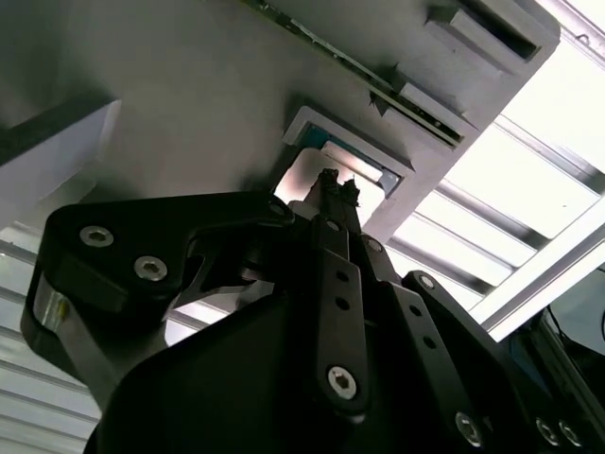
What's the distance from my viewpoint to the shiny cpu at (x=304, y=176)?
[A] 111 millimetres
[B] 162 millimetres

B

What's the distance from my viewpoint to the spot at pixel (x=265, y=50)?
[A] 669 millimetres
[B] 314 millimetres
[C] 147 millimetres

C

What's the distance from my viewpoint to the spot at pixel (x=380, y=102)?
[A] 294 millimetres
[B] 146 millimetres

B

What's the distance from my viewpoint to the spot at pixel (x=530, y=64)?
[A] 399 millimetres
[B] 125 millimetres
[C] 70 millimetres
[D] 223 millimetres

B

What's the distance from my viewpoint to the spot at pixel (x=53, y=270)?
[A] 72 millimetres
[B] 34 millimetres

A

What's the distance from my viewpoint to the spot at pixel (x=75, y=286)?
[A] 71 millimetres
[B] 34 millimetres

A

